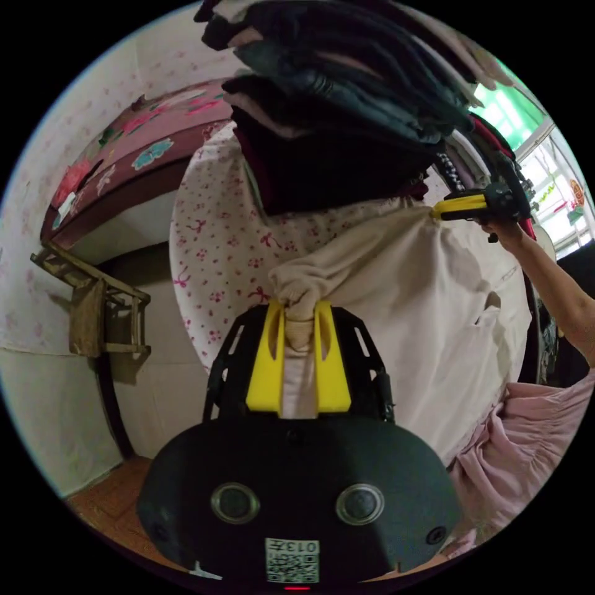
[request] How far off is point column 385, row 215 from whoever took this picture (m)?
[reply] 0.301
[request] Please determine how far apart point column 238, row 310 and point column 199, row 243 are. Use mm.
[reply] 135
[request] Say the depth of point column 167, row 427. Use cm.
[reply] 84.5
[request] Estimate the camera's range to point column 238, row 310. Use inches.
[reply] 9.3
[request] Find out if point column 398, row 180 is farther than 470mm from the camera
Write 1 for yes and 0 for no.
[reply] 0
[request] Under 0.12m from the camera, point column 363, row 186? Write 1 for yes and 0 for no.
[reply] 0
